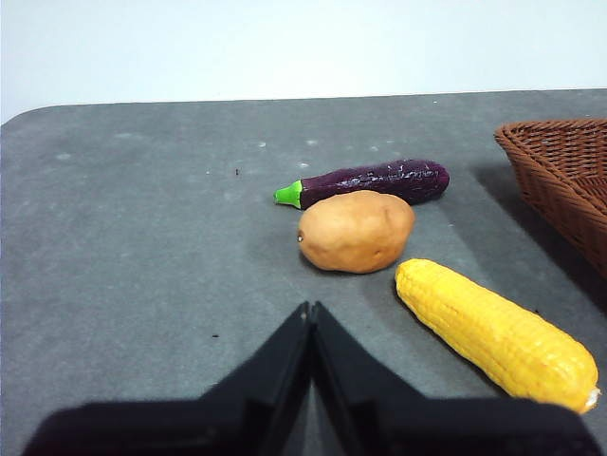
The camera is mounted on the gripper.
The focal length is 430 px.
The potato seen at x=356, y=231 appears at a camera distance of three hundred one millimetres.
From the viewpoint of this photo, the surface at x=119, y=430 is fifty-three millimetres away.
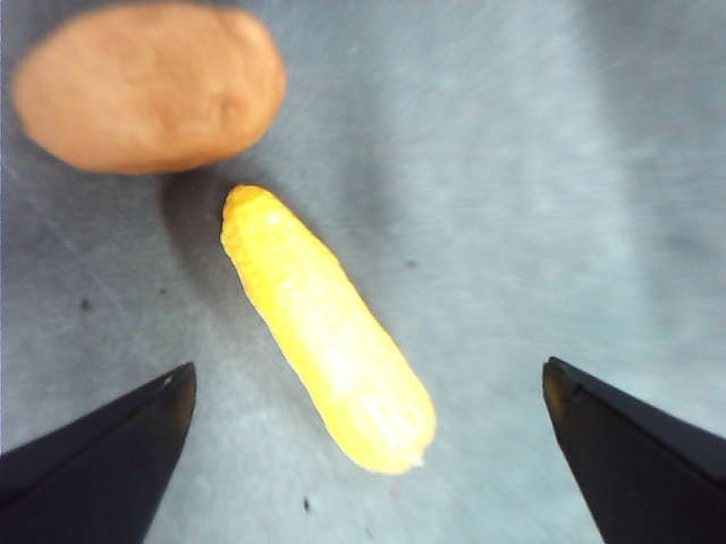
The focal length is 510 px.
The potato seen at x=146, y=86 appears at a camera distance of one hundred seventy-two millimetres.
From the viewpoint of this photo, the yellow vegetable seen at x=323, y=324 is two hundred two millimetres away.
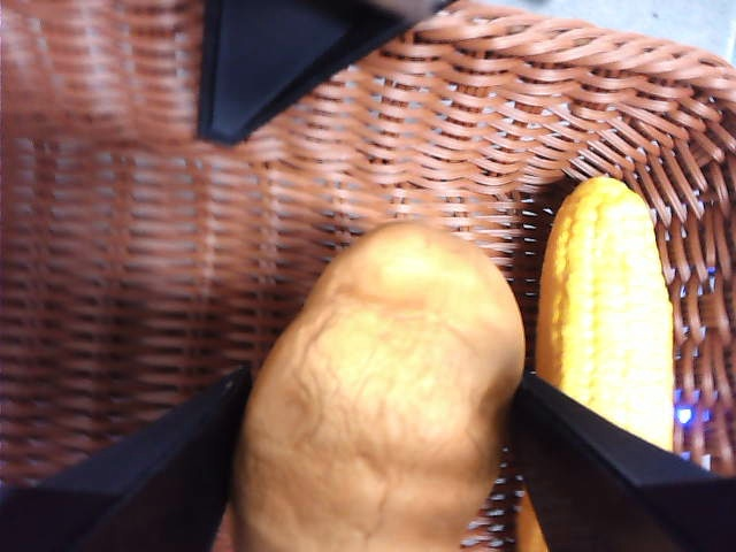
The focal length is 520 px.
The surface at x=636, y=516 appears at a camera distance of seventy-eight millimetres.
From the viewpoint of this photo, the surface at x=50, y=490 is sixty-three millimetres away.
